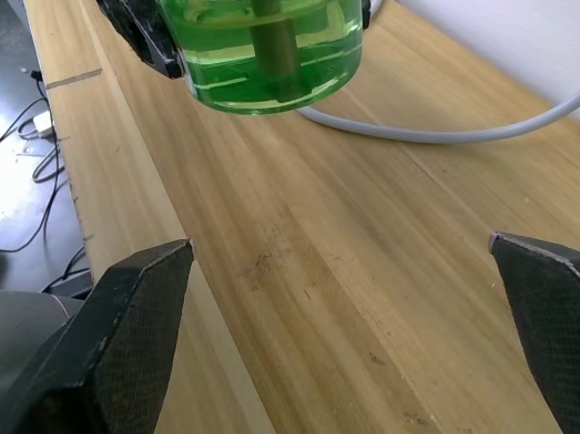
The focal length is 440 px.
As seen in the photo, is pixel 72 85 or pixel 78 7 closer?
pixel 72 85

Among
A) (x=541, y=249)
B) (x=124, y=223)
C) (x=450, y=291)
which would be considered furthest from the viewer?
(x=124, y=223)

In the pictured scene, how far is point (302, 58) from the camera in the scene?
99 mm

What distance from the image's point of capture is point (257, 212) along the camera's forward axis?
0.233 m

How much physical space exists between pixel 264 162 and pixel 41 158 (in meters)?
1.235

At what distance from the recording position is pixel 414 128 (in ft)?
0.848

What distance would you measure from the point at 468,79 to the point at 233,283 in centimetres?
20.8

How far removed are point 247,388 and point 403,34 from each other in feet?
0.906

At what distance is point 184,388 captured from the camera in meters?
0.185

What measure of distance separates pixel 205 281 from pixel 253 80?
133 mm

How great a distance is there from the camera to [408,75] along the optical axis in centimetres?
29.3

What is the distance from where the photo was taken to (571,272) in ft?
0.237

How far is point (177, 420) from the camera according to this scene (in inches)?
6.99

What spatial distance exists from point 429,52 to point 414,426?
25.2 centimetres

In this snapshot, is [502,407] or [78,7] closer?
[502,407]

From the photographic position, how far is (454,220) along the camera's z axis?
21.6 cm

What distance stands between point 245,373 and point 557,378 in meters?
0.133

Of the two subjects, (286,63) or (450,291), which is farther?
(450,291)

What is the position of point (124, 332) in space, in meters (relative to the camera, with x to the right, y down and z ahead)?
(-0.025, 0.017, 0.066)

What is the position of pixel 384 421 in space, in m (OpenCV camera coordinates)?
(0.037, 0.079, 0.168)

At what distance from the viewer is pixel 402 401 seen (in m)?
0.171

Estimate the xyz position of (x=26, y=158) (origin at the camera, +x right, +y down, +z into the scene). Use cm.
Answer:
(-76.0, -16.8, 127.0)

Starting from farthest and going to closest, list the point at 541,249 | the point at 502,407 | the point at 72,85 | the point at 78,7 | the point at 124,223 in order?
the point at 78,7, the point at 72,85, the point at 124,223, the point at 502,407, the point at 541,249
